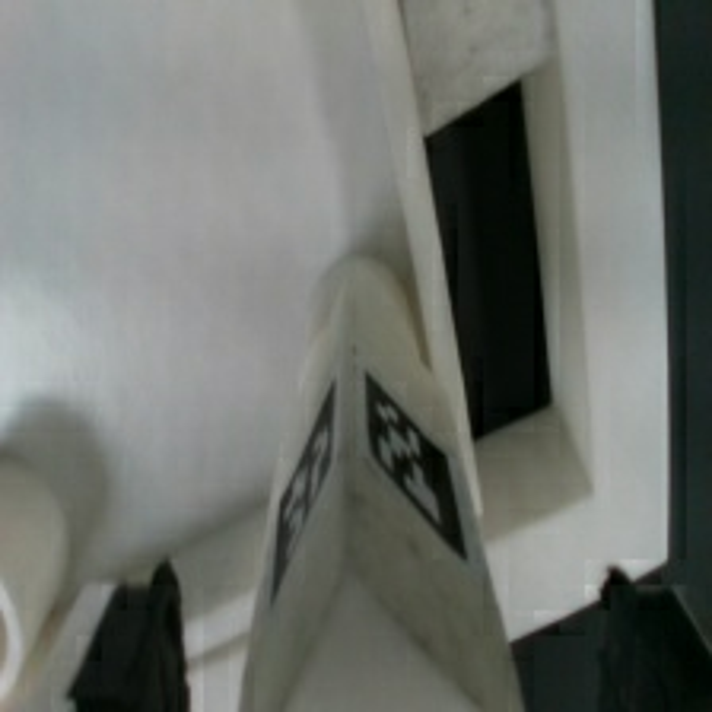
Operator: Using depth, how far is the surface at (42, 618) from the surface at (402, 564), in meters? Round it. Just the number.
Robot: 0.13
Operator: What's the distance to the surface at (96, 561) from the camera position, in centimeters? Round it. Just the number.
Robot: 16
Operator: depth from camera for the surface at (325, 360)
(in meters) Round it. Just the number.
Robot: 0.11
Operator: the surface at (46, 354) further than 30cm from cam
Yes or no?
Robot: No.
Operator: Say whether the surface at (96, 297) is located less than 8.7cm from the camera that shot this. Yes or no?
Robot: No.
